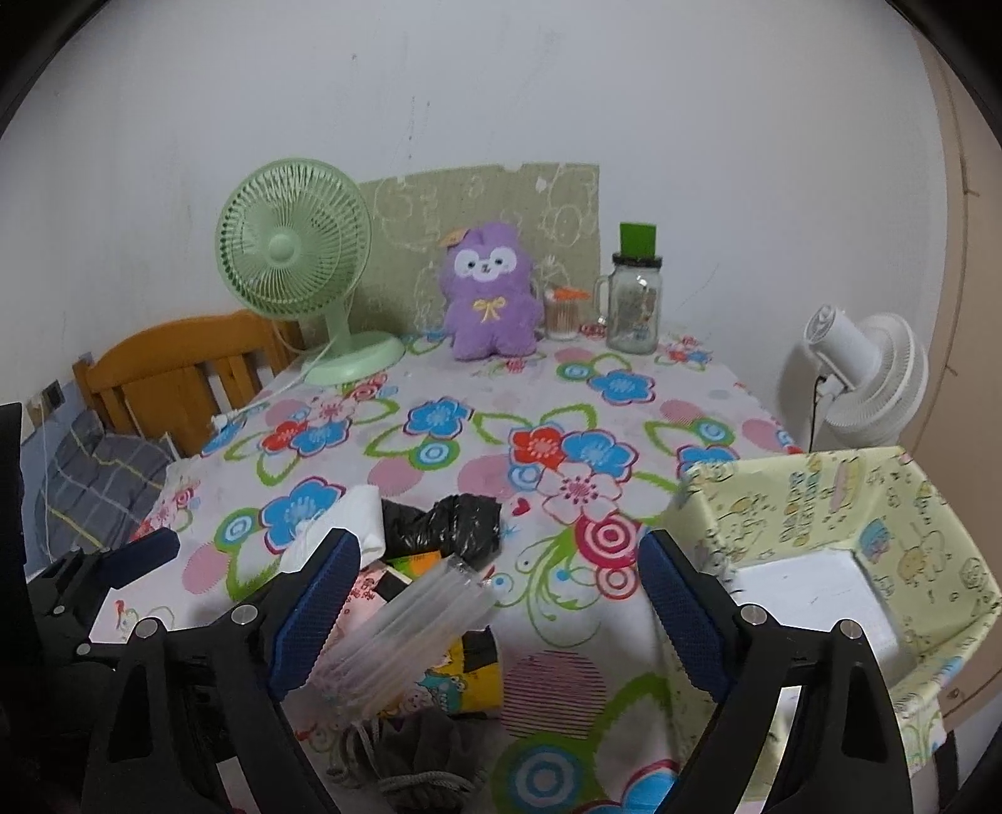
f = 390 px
Q1. Can you tell how far the purple plush toy is from the camera? Answer in inches. Round it.
A1. Around 20 in

Q2. Not the length, the width: how wide is the purple plush toy? Answer in inches. Round it.
A2. Around 5 in

Q3. Let me know the depth of the yellow cartoon-print box. Answer in inches. Round it.
A3. Around 7 in

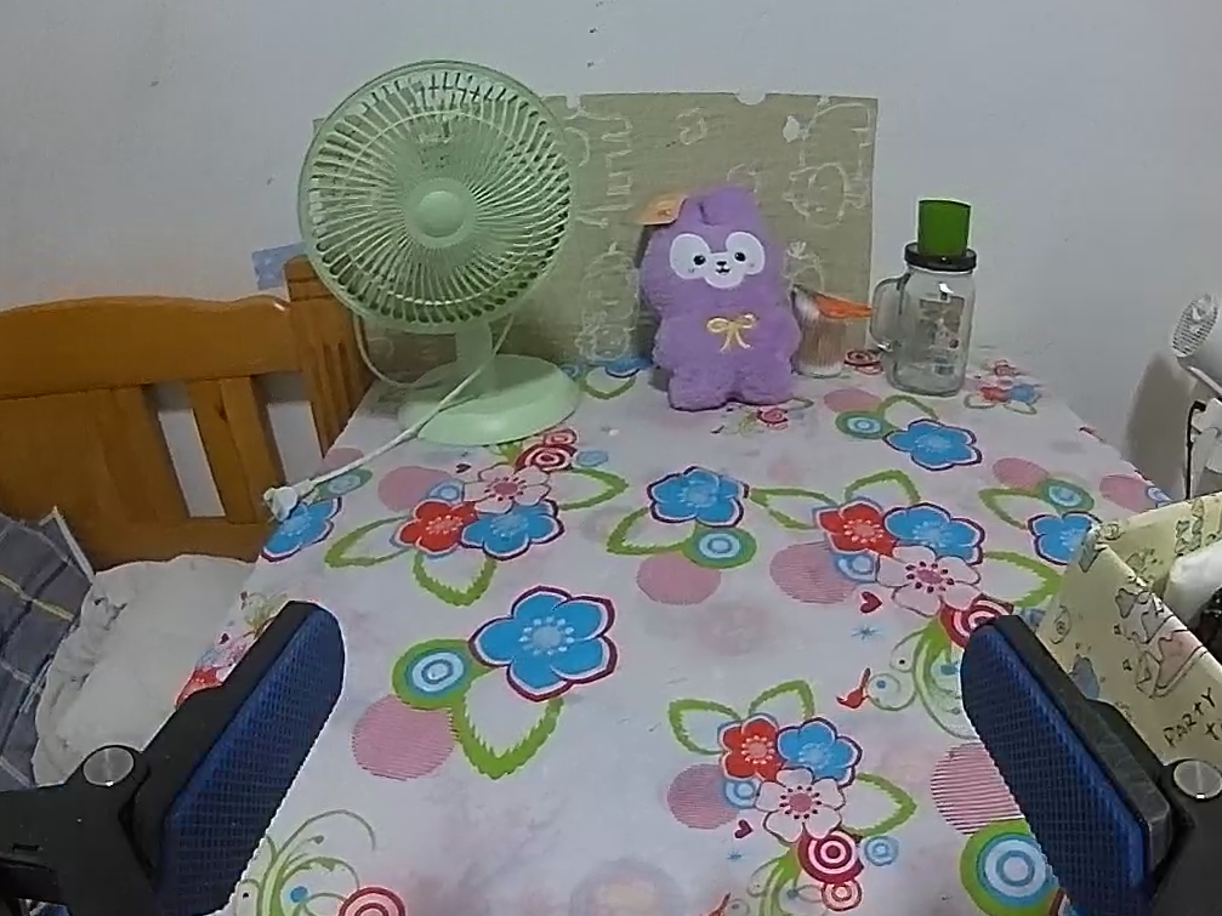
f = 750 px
Q4. Can you tell how far the green desk fan is from the camera? Answer in inches. Round it.
A4. Around 20 in

Q5. Let me know the depth of the wooden bed headboard. Answer in inches. Round it.
A5. Around 28 in

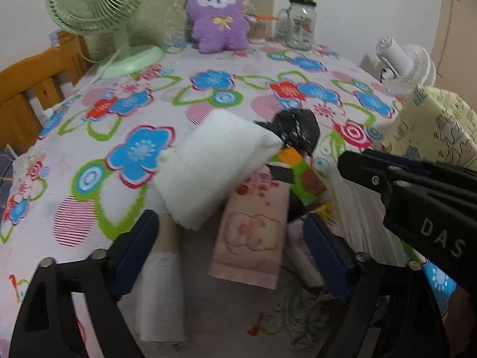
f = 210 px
Q6. Can you tell how far the pink tissue pack is from the camera? Answer in inches. Round it.
A6. Around 5 in

